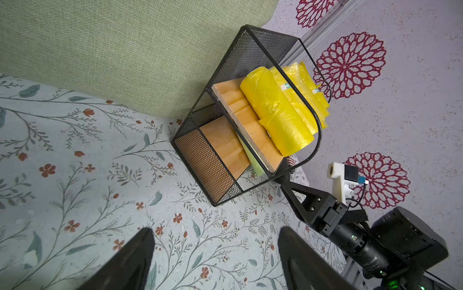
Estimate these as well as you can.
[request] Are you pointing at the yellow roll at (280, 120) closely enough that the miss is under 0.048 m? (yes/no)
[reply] no
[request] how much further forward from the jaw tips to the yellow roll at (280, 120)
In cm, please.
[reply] approx. 16.4 cm
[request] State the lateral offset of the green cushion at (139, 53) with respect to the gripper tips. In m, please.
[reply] left: 0.106 m
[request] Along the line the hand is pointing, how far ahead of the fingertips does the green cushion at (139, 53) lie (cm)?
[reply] approx. 17.8 cm
